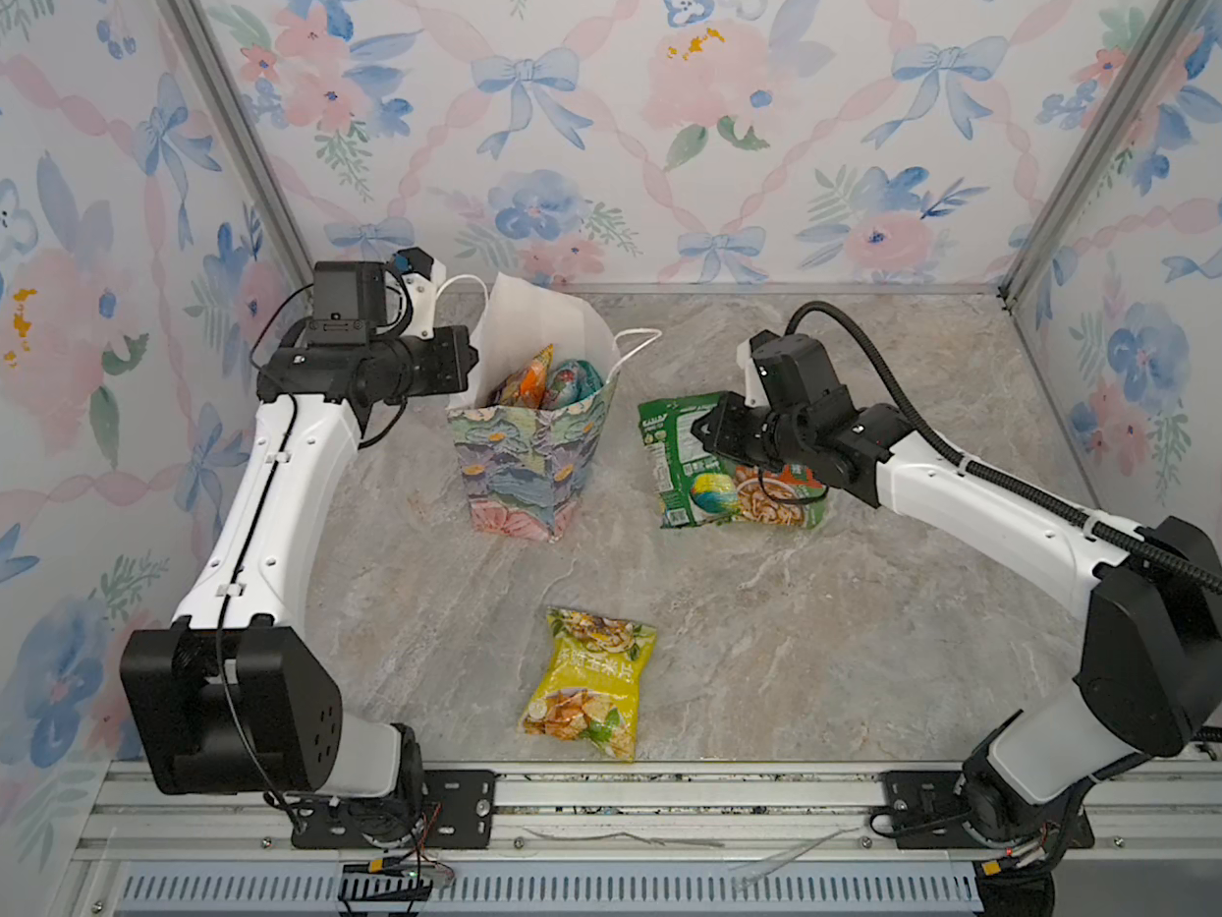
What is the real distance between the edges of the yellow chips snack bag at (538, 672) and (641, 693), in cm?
11.5
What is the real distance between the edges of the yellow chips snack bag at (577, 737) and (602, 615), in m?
0.13
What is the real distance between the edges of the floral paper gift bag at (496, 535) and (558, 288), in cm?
32.7
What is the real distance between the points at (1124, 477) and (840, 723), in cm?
54.5
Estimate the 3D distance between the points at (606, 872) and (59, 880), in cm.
53.7
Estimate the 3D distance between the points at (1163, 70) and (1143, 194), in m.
0.15
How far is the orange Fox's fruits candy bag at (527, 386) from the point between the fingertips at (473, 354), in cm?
9.1
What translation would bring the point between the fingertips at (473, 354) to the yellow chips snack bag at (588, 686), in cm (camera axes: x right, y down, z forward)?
13.0, 36.3, -2.2
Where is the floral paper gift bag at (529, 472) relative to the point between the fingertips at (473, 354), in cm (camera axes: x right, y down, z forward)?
6.1, 13.5, 1.6
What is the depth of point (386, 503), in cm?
98.4
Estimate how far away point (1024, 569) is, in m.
0.52
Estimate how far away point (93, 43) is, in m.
0.77
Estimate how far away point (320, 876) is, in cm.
72.1
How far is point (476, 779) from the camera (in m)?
0.77
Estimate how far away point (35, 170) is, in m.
0.67
